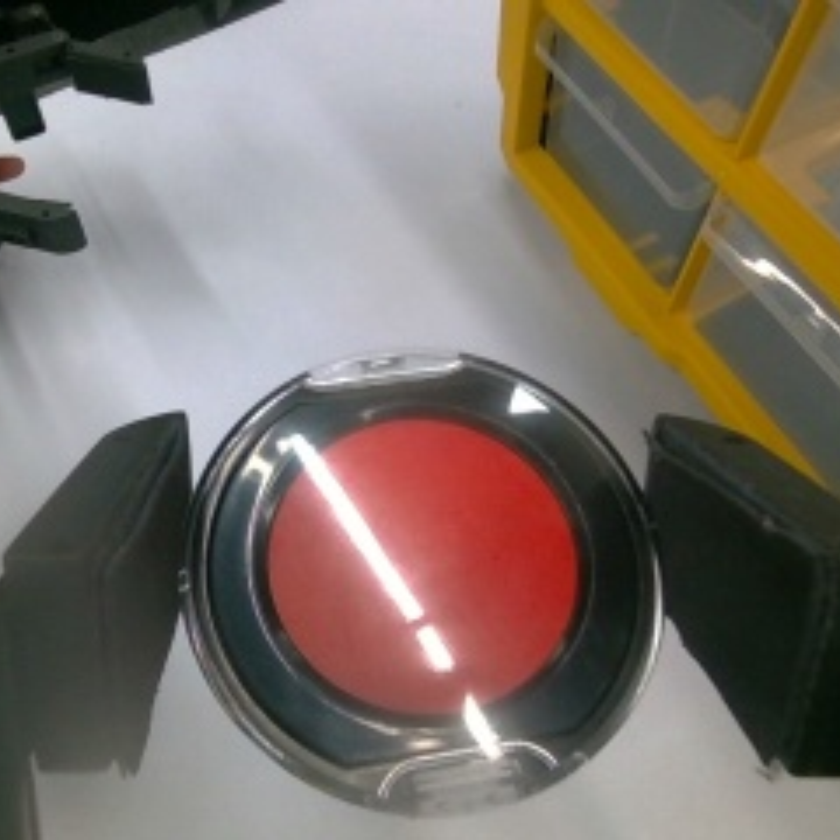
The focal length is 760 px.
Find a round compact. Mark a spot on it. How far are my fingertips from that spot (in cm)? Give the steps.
Where the fingertips would meet: at (408, 463), depth ≈ 11.2 cm
Round compact: at (421, 568), depth ≈ 9.1 cm
Ahead = object depth - fingertip depth = 9.1 - 11.2 = -2.1 cm
Right of the fingertips ≈ 0.0 cm
Down from the fingertips ≈ 1.1 cm
Distance = √(ahead² + right² + down²) = √((-2.1)² + 0.0² + 1.1²) = 2.4 cm
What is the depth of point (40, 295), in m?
0.433
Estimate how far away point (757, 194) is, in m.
0.263
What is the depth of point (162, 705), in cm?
32.3
